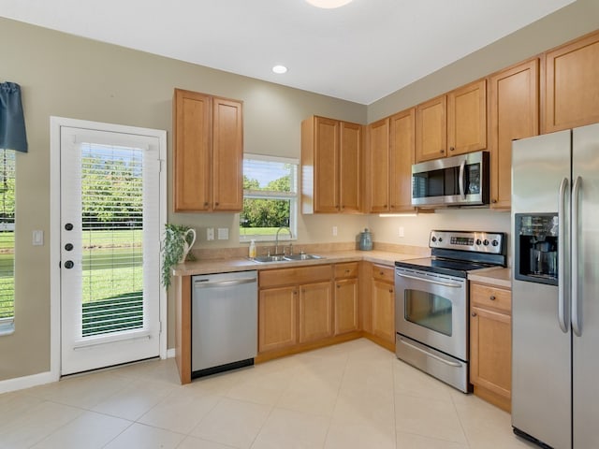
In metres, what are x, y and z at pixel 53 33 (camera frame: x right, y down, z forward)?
(-2.04, -1.59, 2.62)

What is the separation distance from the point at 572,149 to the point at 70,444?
3.36 metres

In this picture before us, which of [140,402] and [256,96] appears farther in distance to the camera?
[256,96]

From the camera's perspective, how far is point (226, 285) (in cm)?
274

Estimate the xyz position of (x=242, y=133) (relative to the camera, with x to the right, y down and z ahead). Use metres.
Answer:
(-0.56, -0.91, 3.13)

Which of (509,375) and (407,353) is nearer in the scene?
(509,375)

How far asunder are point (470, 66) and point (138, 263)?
145 inches

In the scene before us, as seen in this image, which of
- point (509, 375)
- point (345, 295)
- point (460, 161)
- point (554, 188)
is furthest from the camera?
point (345, 295)

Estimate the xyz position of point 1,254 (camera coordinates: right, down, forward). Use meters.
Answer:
(-2.33, 0.24, 2.46)

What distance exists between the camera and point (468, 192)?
2705 millimetres

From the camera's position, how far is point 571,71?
213 centimetres

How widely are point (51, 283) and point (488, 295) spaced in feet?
11.3

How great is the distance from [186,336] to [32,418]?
1.07 metres

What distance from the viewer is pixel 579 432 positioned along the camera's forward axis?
169 centimetres

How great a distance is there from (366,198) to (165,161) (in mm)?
2345

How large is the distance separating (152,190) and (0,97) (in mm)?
1235

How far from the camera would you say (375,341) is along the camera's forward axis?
3482 mm

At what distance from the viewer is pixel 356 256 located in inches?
138

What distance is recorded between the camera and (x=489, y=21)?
97.9 inches

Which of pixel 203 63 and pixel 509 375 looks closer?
pixel 509 375

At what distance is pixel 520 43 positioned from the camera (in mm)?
2615

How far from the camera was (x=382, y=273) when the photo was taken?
3.31 meters

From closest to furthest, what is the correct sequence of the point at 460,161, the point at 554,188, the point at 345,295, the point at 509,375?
the point at 554,188
the point at 509,375
the point at 460,161
the point at 345,295
